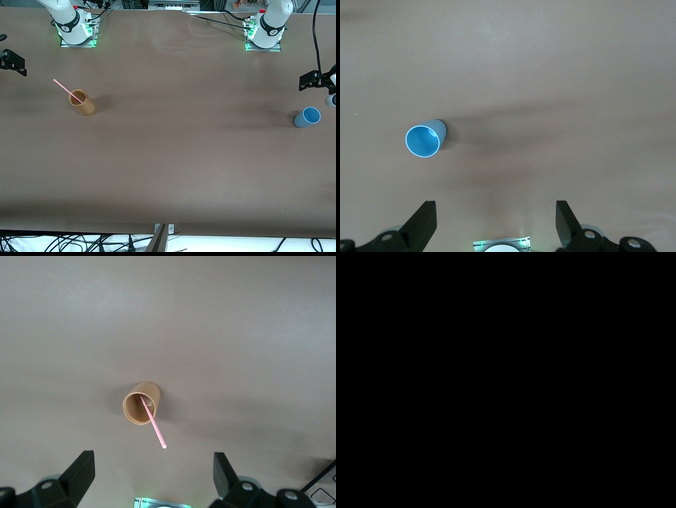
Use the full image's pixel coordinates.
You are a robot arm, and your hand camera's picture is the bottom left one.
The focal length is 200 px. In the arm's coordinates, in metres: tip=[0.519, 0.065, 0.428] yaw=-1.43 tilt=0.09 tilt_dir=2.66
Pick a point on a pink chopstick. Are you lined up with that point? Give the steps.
Pink chopstick: at (153, 423)
Where the gripper would land: (171, 375)
Gap right in the image ≈ -0.037 m
Gap up in the image ≈ -0.086 m
Image right, in the arm's axes = (cos(yaw), sin(yaw)) = (cos(-1.43), sin(-1.43)) = (0.140, -0.990)
Image up, in the arm's axes = (-sin(yaw), cos(yaw)) = (0.990, 0.140)
Move = gap right · image right + gap up · image up = -0.037 · (0.140, -0.990) + (-0.086) · (0.990, 0.140) = (-0.090, 0.025) m
New position = tip + move = (0.519, 0.065) + (-0.090, 0.025) = (0.429, 0.090) m
Distance to move = √((-0.090)² + 0.025²) = 0.093 m
Lined up (within 0.02 m)? 0.093 ≥ 0.02, so no
